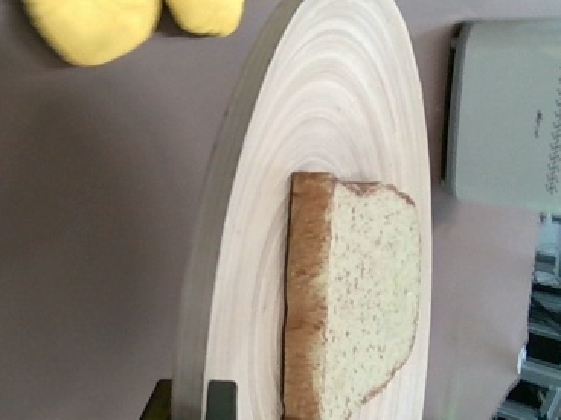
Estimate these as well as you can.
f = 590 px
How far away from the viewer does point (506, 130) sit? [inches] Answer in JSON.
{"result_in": 30.7}
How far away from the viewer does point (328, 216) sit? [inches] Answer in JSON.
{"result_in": 9.5}
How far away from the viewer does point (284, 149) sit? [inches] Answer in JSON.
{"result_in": 9.2}
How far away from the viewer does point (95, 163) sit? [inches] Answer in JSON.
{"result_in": 13.8}
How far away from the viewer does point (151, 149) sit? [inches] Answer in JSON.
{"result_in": 15.3}
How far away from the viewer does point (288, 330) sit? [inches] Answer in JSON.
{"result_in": 9.7}
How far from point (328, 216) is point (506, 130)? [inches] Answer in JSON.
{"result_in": 24.0}
